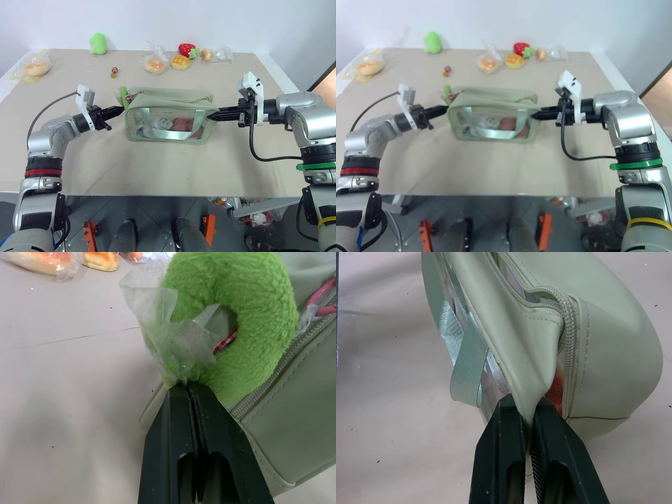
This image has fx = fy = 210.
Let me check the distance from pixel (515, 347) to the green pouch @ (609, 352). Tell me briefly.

4.2 centimetres or so.

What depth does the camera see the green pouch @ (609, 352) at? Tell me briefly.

I'd estimate 8.7 centimetres.

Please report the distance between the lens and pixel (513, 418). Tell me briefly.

About 6.9 centimetres from the camera.

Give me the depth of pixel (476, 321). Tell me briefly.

I'd say 8.1 centimetres.

